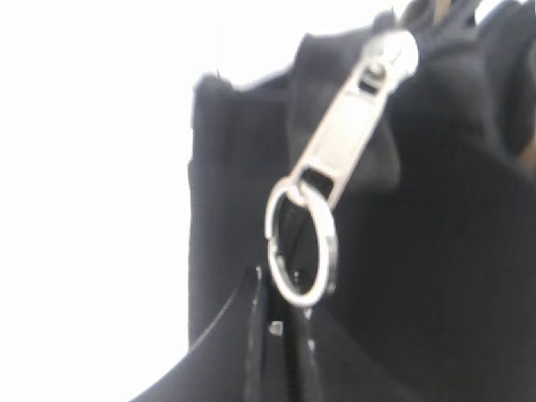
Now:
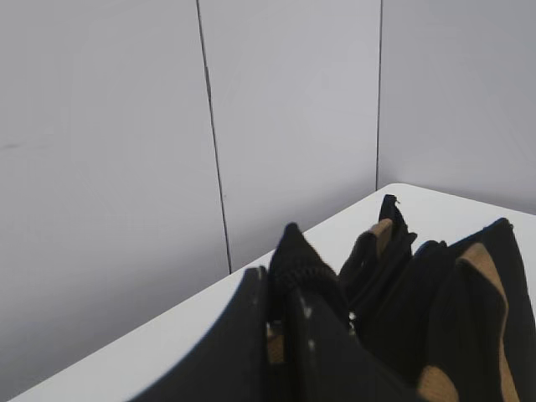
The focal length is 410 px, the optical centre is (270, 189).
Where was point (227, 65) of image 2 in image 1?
out of view
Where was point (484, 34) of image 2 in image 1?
out of view
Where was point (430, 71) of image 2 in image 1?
out of view
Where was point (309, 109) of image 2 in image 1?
out of view
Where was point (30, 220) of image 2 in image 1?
out of view
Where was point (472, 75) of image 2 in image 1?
out of view
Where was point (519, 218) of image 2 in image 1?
out of view
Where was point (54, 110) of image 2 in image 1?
out of view
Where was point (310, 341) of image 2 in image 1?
on the gripper
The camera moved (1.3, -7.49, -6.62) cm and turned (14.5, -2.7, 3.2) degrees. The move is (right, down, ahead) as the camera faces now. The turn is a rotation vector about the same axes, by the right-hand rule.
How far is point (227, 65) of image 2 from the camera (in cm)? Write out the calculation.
Match in image 1: out of view, so can't triangulate
Depth ≈ 55.0 cm
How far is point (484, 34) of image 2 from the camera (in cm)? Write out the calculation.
Match in image 1: out of view, so can't triangulate
Depth ≈ 63.3 cm
